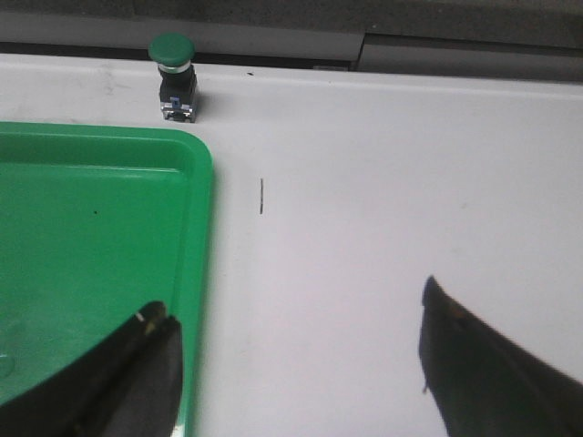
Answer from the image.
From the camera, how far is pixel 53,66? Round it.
18in.

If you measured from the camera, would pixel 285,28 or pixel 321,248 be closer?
Pixel 321,248.

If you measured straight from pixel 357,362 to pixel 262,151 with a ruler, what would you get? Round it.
8in.

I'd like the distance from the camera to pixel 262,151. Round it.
17in.

